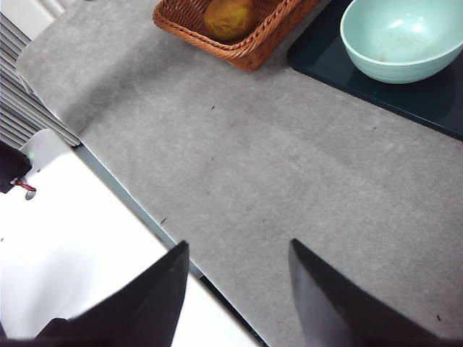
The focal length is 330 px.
Hit the bowl @ x=401, y=37 from its right side, as seen in the image: would it move toward the picture's middle?
Yes
To retreat from the plate @ x=434, y=97, should a gripper at the image's centre head right or left in the picture?
Left
